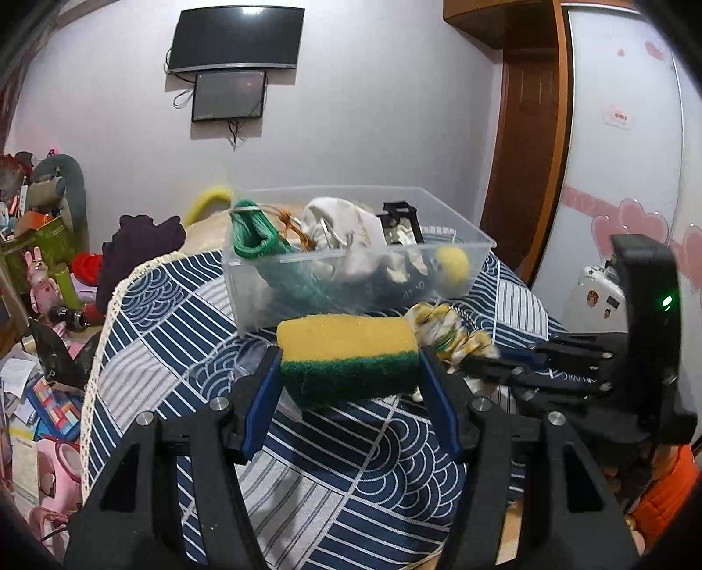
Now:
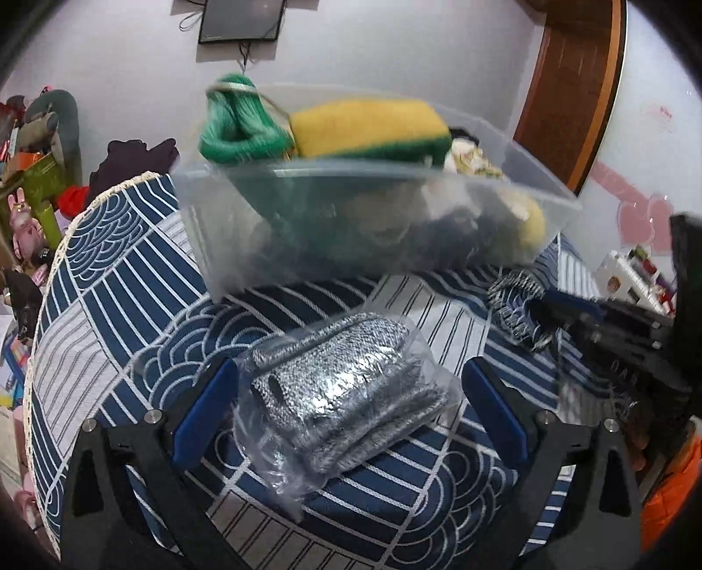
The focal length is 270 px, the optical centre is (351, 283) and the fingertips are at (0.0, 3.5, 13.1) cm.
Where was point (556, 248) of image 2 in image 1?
[496, 279]
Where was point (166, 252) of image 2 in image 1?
[203, 308]
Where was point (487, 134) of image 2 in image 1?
[424, 200]
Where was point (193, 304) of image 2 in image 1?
[227, 338]
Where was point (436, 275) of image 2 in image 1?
[381, 313]
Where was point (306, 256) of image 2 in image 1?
[296, 308]
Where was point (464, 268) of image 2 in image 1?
[403, 306]
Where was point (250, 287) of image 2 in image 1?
[261, 327]
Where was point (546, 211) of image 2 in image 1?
[469, 255]
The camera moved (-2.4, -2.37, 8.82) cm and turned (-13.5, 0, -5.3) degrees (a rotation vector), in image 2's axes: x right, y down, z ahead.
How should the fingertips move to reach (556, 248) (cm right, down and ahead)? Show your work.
Same point in image 1: (496, 279)
Lens distortion: too large to triangulate
Depth ≈ 22.1 cm
Right of the camera ≈ 21.5 cm
Down from the camera ≈ -3.7 cm
Offset = (right, down, depth) - fingertips = (21.5, -3.7, 22.1) - (0.0, 3.5, 13.1) = (21.5, -7.2, 9.0) cm
Between the fingers? no
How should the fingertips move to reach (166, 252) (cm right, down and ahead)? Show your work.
Same point in image 1: (203, 308)
Lens distortion: too large to triangulate
Depth ≈ 13.9 cm
Right of the camera ≈ -11.6 cm
Down from the camera ≈ -2.0 cm
Offset = (right, down, depth) - fingertips = (-11.6, -2.0, 13.9) - (0.0, 3.5, 13.1) = (-11.6, -5.5, 0.8) cm
Between the fingers? no
